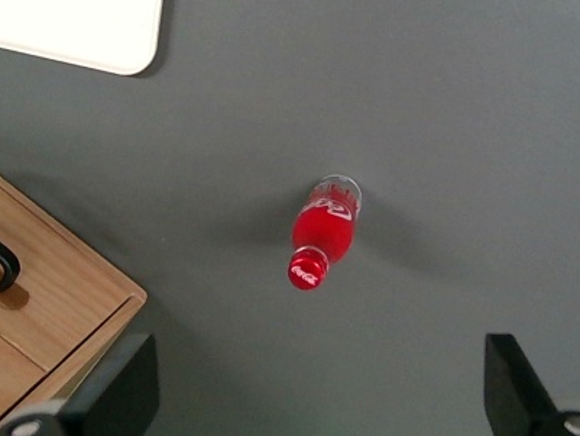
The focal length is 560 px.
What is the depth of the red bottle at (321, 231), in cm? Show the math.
Real size ≈ 5.1 cm
Edge pixels: (296, 219), (349, 246)
Apparent size = sqrt((349 - 296)^2 + (246 - 219)^2) = 59 px
Distance = focal length * real size / apparent size = 560 * 5.1 / 59 = 48.4 cm
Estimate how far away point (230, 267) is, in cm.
62.4
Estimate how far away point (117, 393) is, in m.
0.117
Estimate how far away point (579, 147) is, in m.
0.563
